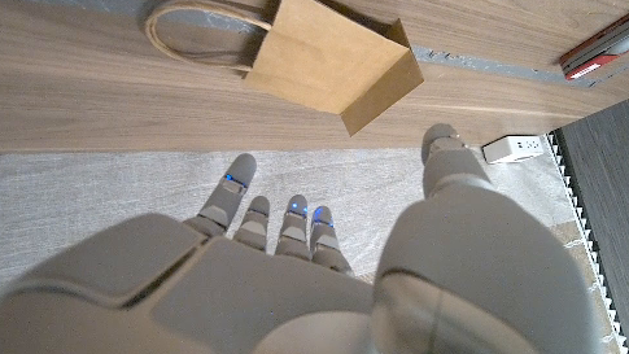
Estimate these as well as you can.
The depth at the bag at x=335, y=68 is 10.7 in.
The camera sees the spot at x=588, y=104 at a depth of 22.1 in.
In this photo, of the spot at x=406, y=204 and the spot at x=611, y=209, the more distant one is the spot at x=611, y=209.
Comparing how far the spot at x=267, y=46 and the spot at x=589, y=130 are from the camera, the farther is the spot at x=589, y=130.
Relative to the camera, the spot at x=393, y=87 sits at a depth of 11.0 in.
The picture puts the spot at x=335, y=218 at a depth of 20.2 in.
